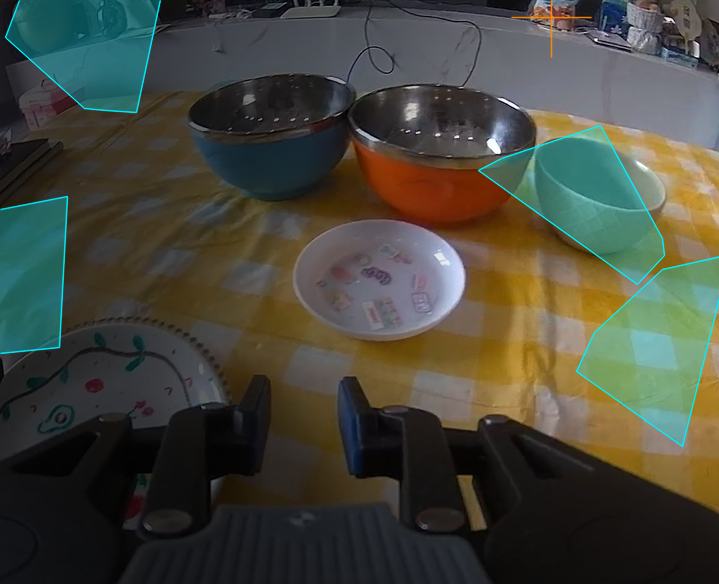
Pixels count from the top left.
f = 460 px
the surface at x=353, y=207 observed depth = 32.7 cm
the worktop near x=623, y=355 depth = 22.6 cm
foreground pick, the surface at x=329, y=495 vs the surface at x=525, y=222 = the surface at x=329, y=495
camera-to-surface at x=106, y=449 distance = 7.0 cm
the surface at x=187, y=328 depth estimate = 24.5 cm
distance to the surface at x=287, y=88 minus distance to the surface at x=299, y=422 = 14.2 cm
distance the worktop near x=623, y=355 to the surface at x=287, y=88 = 30.9 cm
